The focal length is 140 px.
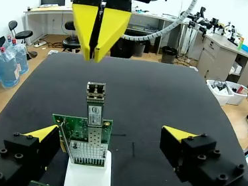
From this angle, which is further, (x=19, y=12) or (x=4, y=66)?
(x=19, y=12)

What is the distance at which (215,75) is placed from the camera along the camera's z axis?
1658 millimetres

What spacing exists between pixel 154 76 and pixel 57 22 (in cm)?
302.3

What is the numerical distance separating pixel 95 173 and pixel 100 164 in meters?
0.025

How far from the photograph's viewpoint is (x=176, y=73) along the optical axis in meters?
0.553

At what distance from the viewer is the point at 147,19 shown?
2.425 meters

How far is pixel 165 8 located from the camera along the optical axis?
235.9 cm

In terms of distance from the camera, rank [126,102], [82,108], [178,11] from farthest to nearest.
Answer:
1. [178,11]
2. [126,102]
3. [82,108]

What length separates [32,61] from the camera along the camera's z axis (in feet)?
5.996

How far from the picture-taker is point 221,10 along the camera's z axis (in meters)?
2.146

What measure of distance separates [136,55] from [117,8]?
237.0cm

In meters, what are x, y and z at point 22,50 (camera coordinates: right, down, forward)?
(-1.305, -0.528, 1.405)

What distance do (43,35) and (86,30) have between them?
3.429 metres

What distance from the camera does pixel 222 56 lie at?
147.5cm

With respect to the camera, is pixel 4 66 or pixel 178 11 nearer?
pixel 4 66

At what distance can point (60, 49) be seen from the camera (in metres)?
2.283

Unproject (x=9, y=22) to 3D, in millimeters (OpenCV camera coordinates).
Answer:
(-1778, -1055, 1429)
